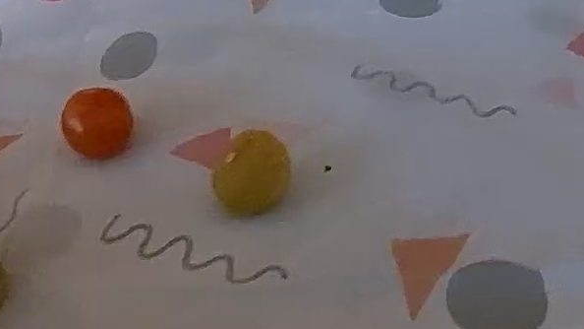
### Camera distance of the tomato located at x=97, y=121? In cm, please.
22.3

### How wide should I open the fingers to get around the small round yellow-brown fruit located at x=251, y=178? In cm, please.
2.3

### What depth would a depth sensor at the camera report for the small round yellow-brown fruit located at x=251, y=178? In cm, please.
19.5

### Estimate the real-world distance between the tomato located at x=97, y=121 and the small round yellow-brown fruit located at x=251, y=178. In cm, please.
7.1

